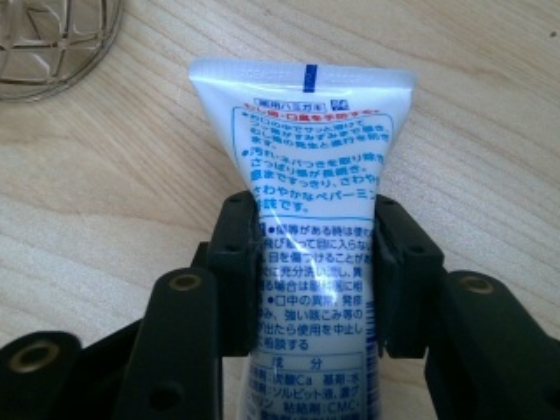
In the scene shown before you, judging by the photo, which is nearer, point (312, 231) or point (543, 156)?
point (312, 231)

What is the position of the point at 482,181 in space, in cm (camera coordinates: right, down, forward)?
(6.4, -0.9, 12.1)

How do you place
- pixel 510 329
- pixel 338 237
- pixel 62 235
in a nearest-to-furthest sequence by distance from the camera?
pixel 510 329 < pixel 338 237 < pixel 62 235

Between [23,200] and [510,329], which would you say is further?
[23,200]

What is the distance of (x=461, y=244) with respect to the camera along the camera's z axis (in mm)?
118

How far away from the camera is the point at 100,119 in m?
0.123

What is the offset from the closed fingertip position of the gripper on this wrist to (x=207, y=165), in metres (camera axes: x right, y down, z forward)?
(-0.031, -0.021, 0.008)

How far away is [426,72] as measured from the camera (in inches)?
4.92

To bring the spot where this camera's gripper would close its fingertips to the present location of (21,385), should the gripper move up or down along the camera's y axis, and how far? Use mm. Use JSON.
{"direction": "down", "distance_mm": 17}

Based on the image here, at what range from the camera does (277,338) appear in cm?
8.1

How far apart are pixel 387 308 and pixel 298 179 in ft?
0.110

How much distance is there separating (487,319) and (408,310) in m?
0.017

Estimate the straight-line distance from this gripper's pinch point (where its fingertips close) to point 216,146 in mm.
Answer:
40

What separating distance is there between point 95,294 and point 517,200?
0.135 meters

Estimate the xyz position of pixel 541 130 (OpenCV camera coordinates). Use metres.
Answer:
(0.085, -0.026, 0.123)

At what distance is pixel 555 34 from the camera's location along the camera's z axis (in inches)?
5.00

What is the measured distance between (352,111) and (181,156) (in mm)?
59

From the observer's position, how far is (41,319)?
0.115 meters

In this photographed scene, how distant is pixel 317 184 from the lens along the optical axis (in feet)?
0.280

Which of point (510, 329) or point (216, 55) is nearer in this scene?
point (510, 329)

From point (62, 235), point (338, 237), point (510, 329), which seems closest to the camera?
point (510, 329)

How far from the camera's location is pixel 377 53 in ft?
0.413

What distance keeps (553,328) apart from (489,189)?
0.046 meters

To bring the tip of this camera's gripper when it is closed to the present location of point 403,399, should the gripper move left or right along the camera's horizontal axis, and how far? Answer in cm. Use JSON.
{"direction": "right", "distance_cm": 2.8}

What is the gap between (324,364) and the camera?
79 millimetres

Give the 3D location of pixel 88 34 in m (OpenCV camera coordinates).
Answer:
(-0.060, -0.055, 0.117)

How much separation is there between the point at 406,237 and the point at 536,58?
0.306 feet
